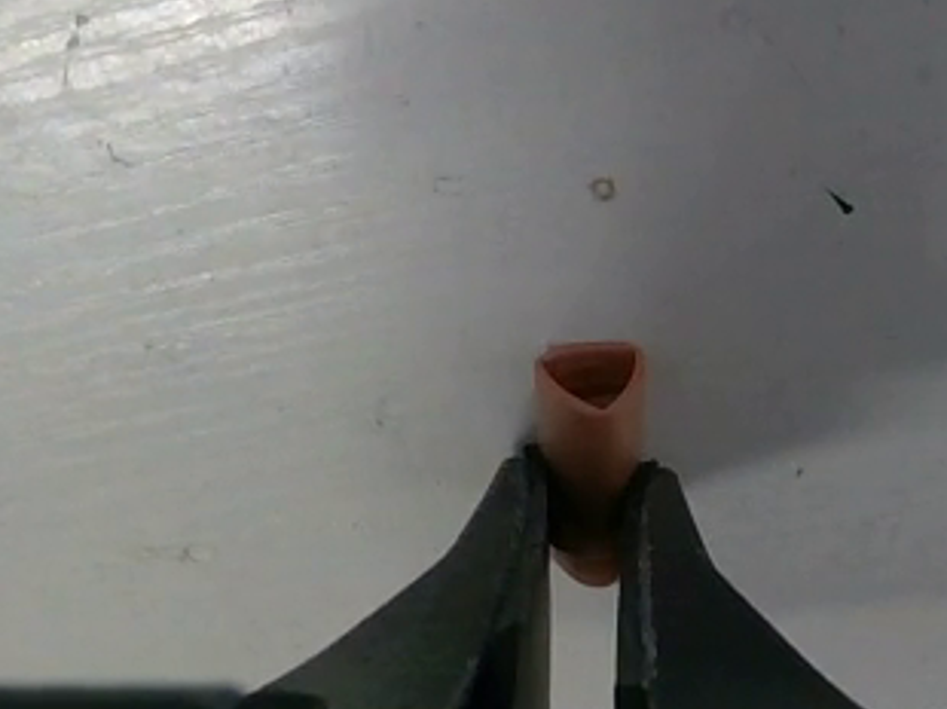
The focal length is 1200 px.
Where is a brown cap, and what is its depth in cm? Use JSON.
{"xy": [588, 386], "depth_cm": 14.1}
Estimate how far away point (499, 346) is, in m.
0.138
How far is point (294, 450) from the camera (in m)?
0.145
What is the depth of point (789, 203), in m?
0.129
